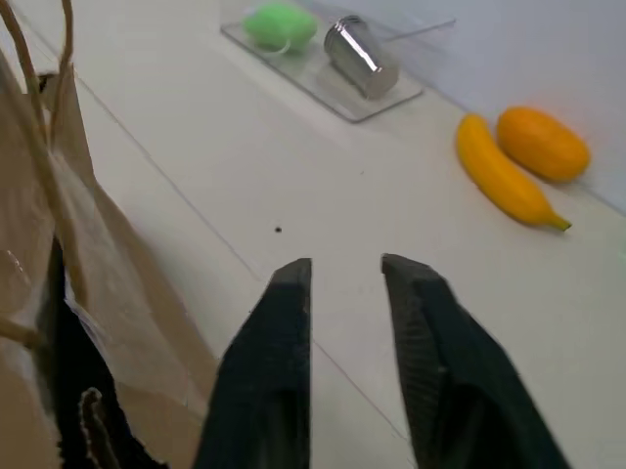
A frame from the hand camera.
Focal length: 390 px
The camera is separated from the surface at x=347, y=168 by 38.9cm.
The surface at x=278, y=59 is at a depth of 48.3cm.
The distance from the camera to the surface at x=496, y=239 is 37.5cm.
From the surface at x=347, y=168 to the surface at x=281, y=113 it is 10.2cm.
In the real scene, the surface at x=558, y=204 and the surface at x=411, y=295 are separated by 45.5cm, point to point.
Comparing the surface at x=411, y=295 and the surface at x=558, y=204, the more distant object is the surface at x=558, y=204.
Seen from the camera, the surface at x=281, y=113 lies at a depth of 42.2cm.
